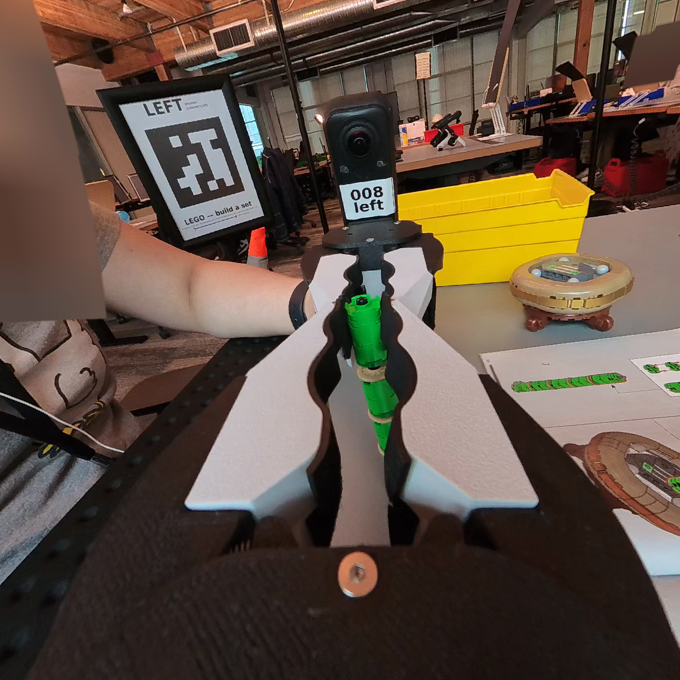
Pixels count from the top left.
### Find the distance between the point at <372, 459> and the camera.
about 0.242 m

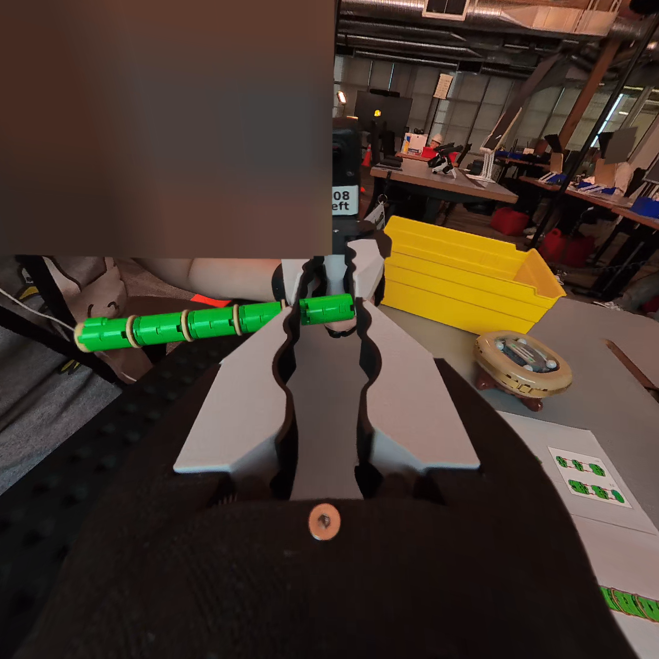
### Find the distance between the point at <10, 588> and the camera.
about 0.146 m

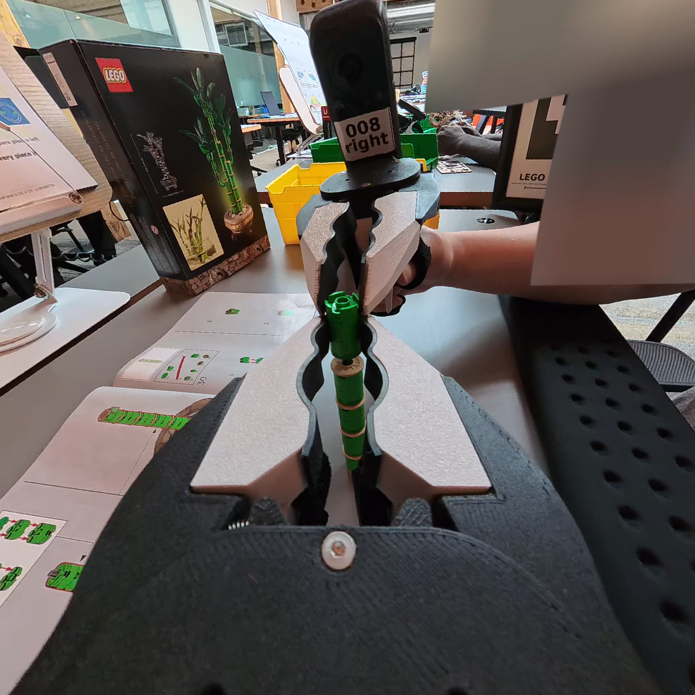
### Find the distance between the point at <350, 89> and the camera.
about 0.184 m

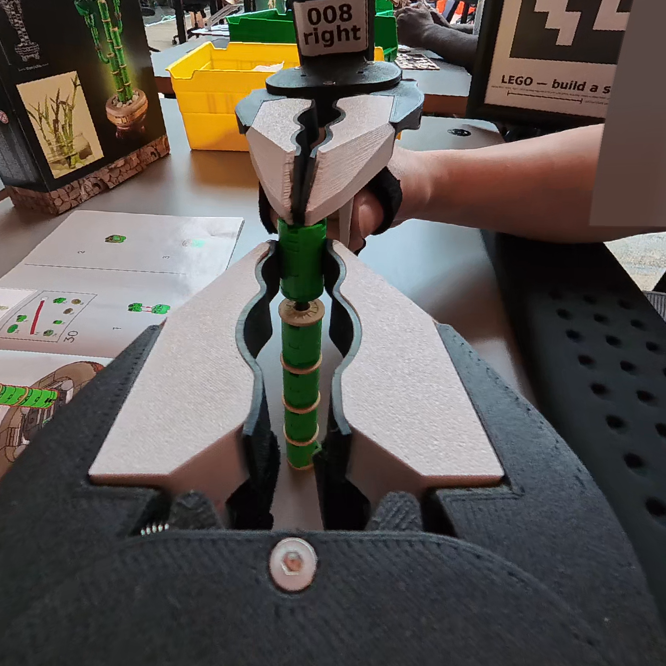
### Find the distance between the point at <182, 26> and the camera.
about 3.528 m

